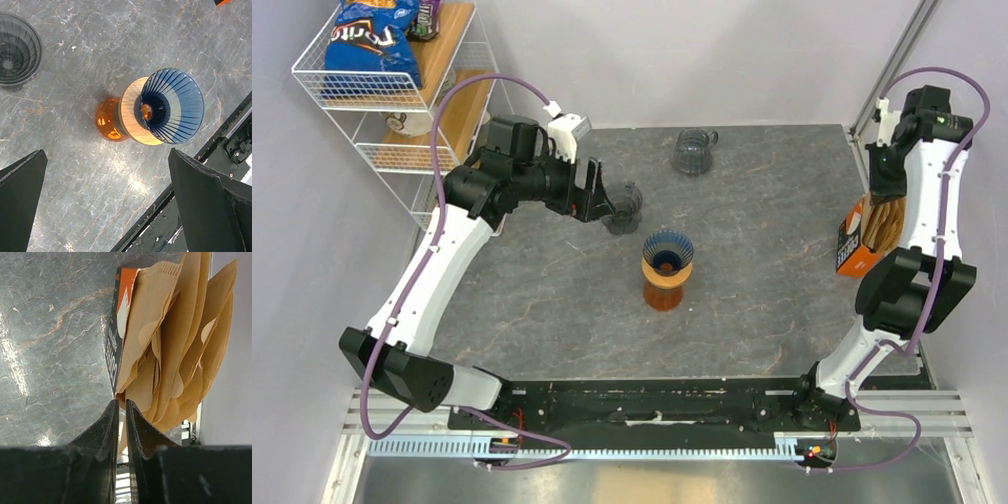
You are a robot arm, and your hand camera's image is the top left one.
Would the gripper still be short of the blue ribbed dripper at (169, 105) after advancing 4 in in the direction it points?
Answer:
Yes
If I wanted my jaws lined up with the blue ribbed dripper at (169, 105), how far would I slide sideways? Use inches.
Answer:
Right by 3.6 in
